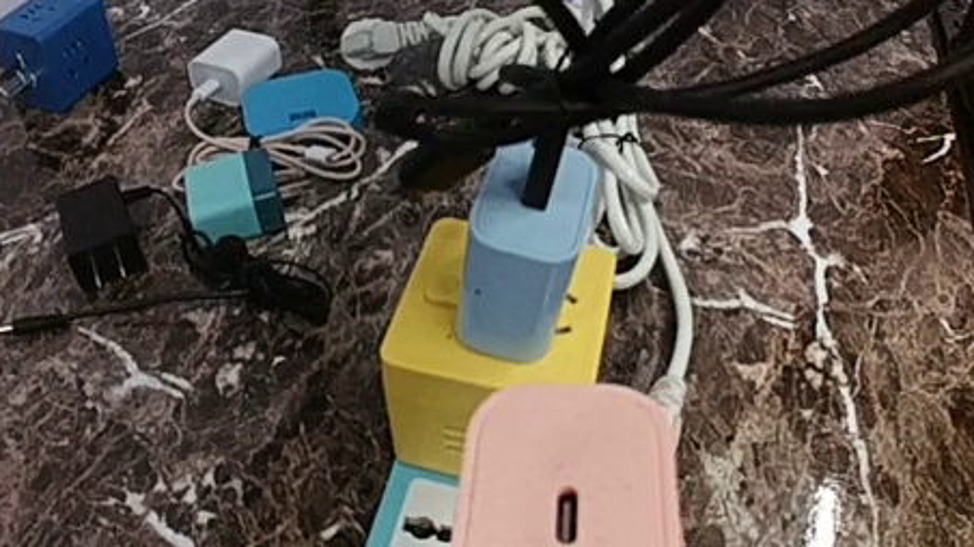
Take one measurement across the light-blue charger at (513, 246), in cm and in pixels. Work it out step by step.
Real size ≈ 2.5 cm
Opposite edges: (470, 231), (574, 267)
Size in pixels = √((574 − 470)² + (267 − 231)²) = 110 px
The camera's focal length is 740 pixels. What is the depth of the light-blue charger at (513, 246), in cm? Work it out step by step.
Depth = focal length × real size / size in pixels = 740 × 2.5 / 110 = 16.8 cm
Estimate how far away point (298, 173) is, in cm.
38.5
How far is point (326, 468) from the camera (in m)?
0.265
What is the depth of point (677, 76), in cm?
47.2
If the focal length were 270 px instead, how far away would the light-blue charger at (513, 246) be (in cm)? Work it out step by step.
Depth = focal length × real size / size in pixels = 270 × 2.5 / 110 = 6.1 cm
